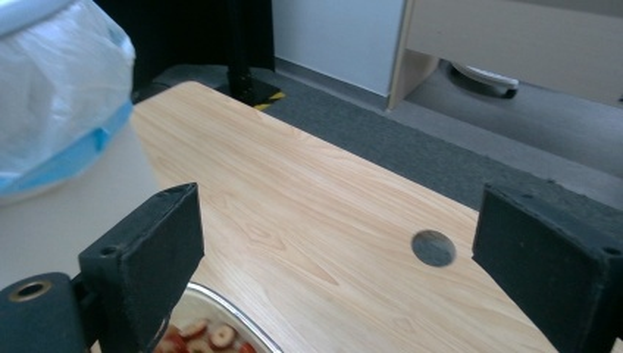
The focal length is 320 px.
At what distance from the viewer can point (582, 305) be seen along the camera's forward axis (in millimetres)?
62

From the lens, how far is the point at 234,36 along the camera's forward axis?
1532 millimetres

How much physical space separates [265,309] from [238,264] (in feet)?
0.199

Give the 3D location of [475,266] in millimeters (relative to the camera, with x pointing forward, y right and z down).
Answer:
(346, 180, 99)

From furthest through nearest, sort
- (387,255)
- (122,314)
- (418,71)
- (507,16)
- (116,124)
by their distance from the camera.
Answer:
(418,71)
(507,16)
(387,255)
(116,124)
(122,314)

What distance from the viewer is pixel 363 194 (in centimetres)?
42.2

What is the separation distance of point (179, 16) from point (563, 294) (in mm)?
2023

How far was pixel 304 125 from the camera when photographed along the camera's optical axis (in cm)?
155.1

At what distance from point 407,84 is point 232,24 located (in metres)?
0.919

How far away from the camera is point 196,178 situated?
444 millimetres

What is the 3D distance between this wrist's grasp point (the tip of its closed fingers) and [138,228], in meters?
0.064

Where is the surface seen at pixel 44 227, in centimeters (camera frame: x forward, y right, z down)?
(24.8, -20.8, 4.0)

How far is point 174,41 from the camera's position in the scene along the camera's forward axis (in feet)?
5.732

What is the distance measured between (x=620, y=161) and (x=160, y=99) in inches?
70.23

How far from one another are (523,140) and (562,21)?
571 millimetres

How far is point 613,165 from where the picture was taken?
1342mm

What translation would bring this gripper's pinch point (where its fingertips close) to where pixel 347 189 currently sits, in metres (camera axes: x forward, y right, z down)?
(0.317, 0.041, 0.010)

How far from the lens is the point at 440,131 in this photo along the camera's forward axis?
1.508 m

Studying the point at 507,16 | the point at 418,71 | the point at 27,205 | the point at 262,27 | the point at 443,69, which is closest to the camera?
the point at 27,205

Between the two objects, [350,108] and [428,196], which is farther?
[350,108]

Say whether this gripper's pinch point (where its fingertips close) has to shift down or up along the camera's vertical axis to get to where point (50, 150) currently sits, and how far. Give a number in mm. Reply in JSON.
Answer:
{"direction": "up", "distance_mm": 24}

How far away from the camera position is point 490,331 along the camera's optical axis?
29.8 centimetres

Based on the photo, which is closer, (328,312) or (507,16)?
(328,312)

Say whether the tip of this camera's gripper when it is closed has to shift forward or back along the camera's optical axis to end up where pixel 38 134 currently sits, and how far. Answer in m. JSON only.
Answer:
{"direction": "forward", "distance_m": 0.099}

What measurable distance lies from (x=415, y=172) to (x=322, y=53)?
815mm

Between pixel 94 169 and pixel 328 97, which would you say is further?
pixel 328 97

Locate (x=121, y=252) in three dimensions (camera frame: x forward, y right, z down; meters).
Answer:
(0.060, -0.036, 0.014)
